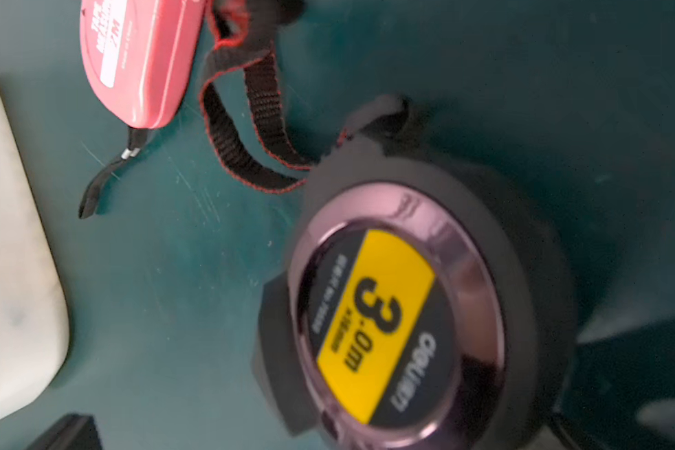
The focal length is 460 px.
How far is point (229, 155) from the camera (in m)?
0.143
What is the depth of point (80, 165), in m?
0.264
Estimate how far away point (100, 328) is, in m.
0.269
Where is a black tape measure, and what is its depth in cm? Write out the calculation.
Pixel: (412, 352)
Edge pixels: (325, 439), (509, 183)
Apparent span = √((509 - 325)² + (439 - 183)²) = 315 px
Physical span ≈ 6.1 cm
Depth = focal length × physical span / apparent span = 460 × 6.1 / 315 = 8.9 cm
